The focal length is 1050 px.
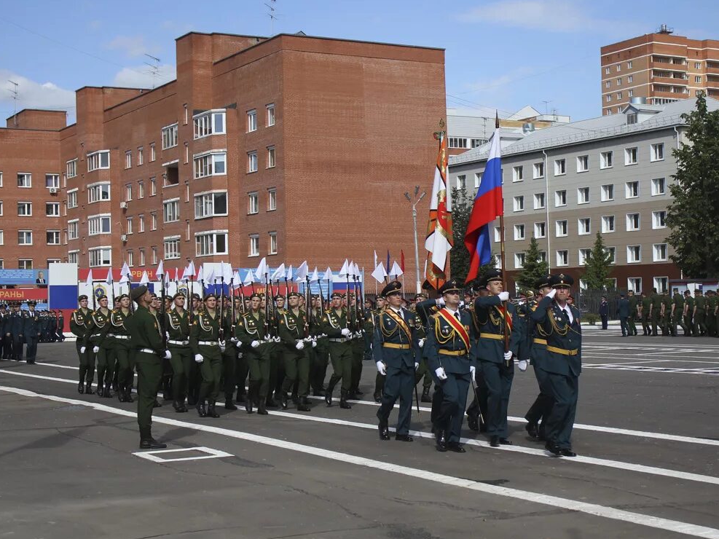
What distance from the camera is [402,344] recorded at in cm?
1325

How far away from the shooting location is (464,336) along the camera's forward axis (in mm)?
12111

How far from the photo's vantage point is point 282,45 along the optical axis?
58.2m

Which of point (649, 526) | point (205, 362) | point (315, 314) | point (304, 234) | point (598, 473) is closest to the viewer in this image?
point (649, 526)

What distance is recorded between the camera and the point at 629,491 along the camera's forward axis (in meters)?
9.17

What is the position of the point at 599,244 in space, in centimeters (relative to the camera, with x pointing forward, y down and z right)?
(6513, -157, 1496)

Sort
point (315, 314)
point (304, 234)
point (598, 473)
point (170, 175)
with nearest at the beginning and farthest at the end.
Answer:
point (598, 473) < point (315, 314) < point (304, 234) < point (170, 175)

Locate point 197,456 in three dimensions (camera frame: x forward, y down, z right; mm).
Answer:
(11747, 2086, -1813)

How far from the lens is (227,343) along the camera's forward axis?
56.7 ft

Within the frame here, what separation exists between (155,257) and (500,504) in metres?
66.8

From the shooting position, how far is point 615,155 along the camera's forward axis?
70.3 meters

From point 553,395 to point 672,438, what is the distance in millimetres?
1863

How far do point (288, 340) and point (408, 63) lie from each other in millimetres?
47194

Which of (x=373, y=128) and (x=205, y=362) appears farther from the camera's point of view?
(x=373, y=128)

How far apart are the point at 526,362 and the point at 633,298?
104 ft

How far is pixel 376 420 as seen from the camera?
1504cm

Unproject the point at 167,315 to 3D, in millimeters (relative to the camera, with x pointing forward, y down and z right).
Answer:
(16726, 723, -3043)

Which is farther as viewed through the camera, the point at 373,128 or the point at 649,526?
the point at 373,128

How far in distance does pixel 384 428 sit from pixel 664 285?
57.2m

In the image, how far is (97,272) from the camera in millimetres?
69381

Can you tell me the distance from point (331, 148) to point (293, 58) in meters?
5.45

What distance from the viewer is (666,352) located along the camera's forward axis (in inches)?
1150

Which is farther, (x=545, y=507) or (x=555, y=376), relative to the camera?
(x=555, y=376)
